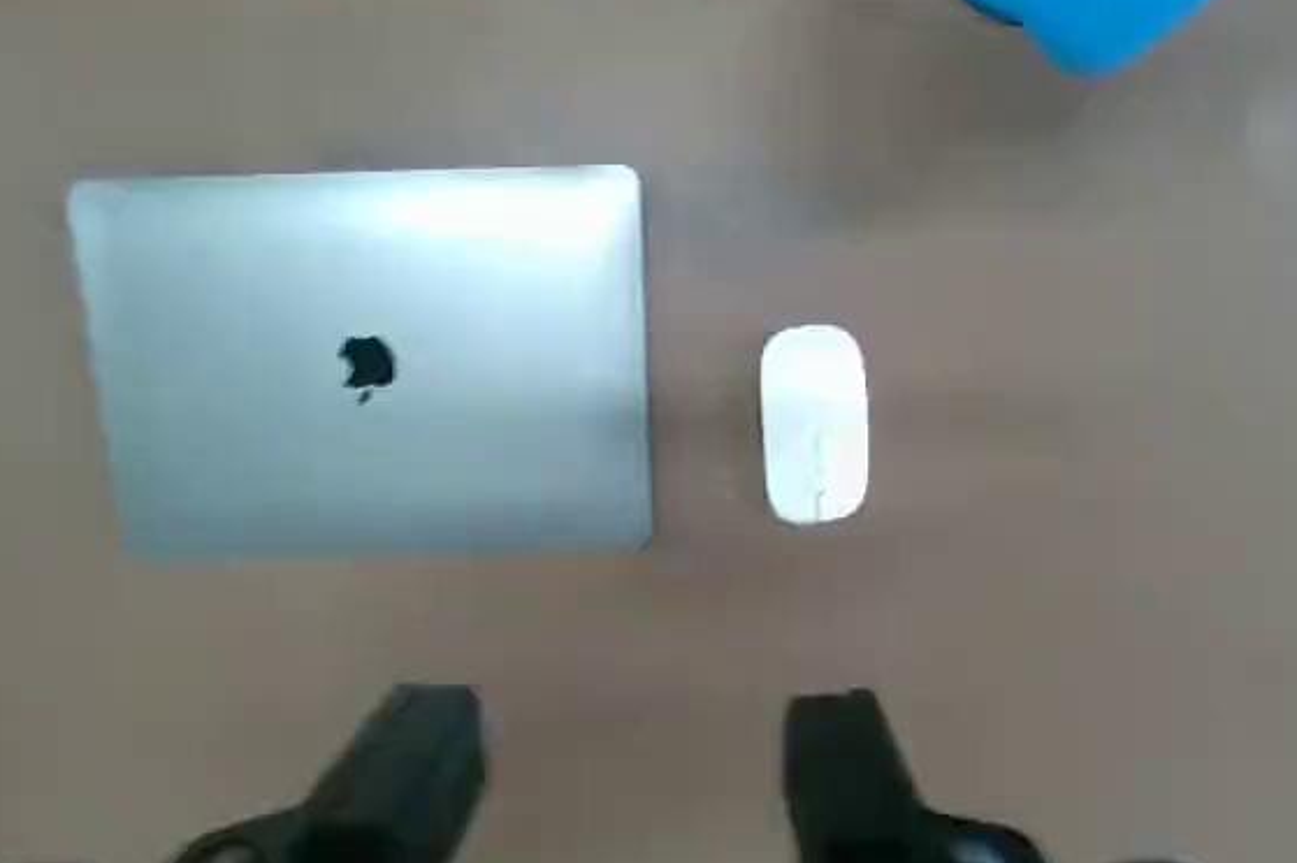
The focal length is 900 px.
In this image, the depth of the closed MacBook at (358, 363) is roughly 49.2 cm.
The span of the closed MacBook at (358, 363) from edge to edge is 20.7 cm.
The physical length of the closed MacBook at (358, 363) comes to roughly 30.4 cm.
